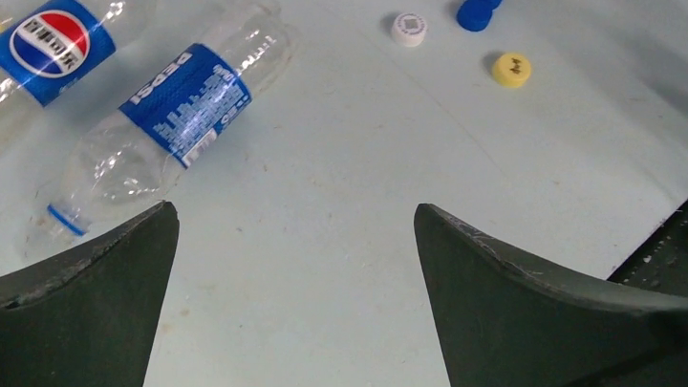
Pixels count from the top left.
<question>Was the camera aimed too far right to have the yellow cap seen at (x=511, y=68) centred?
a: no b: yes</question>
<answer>a</answer>
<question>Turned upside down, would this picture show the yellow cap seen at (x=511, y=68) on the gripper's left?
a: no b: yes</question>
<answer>b</answer>
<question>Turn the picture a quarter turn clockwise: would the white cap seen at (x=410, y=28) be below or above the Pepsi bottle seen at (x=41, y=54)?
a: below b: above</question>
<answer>a</answer>
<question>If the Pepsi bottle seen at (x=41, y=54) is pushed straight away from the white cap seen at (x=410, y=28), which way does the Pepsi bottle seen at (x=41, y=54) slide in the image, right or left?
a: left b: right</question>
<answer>a</answer>
